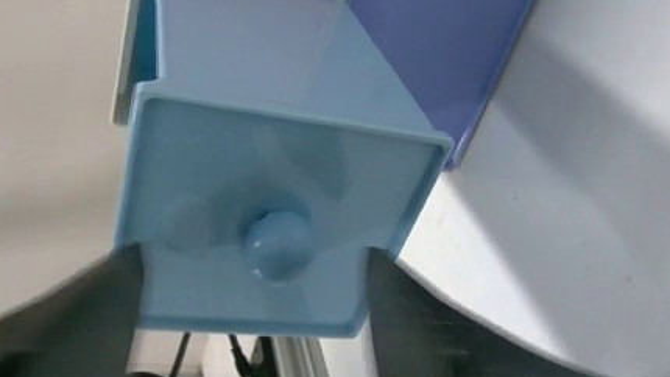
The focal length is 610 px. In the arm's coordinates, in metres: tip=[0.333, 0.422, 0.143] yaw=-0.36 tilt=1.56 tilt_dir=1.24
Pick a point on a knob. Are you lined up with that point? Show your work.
Knob: pixel (278, 242)
Going straight down, the gripper lands at: (275, 264)
Error right in the picture: about 0.004 m
Error up in the picture: about 0.004 m
Picture right, in the arm's axes = (cos(yaw), sin(yaw)) = (cos(-0.36), sin(-0.36)) = (0.936, -0.352)
Picture up, in the arm's axes = (-sin(yaw), cos(yaw)) = (0.352, 0.936)
Move = error right * picture right + error up * picture up = 0.004 * (0.936, -0.352) + 0.004 * (0.352, 0.936) = (0.005, 0.002) m
Goal = tip + move = (0.333, 0.422) + (0.005, 0.002) = (0.338, 0.424) m
Distance to move = sqrt(0.005^2 + 0.002^2) = 0.005 m
Lined up (within 0.02 m)? 0.005 < 0.02, so yes
